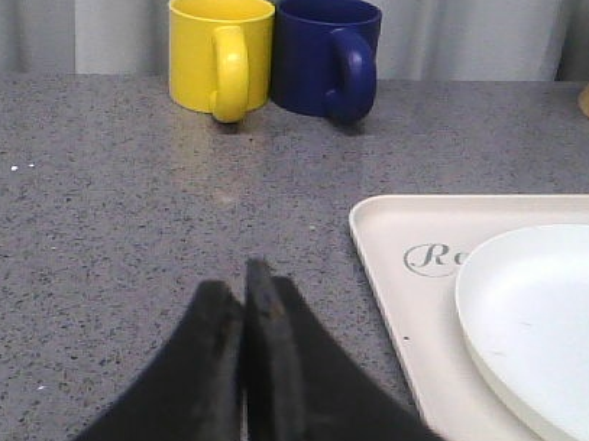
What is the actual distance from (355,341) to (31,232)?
20.3 centimetres

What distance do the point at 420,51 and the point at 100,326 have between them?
44.7 centimetres

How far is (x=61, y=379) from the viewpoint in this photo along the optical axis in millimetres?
322

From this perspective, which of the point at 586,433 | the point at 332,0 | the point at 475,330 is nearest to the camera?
the point at 586,433

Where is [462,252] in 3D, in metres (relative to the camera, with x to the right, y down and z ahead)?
(0.099, 0.018, 0.435)

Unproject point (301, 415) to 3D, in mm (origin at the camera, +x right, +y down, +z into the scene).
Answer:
(1, 21, 78)

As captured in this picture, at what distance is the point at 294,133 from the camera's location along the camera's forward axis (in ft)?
1.847

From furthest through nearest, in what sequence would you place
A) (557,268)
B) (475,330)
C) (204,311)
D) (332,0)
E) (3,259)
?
(332,0) > (557,268) > (3,259) > (475,330) > (204,311)

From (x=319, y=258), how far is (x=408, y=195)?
0.277 ft

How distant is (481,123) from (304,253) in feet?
0.848

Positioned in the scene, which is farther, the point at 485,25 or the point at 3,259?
the point at 485,25

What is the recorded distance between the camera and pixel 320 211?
0.465 m

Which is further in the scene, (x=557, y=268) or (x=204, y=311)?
(x=557, y=268)

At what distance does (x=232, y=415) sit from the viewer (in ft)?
0.301

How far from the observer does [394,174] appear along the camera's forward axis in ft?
1.700

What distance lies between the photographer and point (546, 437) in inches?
12.27

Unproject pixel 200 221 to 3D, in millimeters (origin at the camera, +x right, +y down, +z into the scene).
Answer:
(-59, 1, 442)

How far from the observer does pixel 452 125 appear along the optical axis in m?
0.599

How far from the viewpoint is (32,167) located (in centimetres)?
48.6

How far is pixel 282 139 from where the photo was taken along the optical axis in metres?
0.554

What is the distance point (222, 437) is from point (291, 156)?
0.454 meters

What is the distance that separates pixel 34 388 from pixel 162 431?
0.882ft

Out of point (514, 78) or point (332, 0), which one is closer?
point (332, 0)
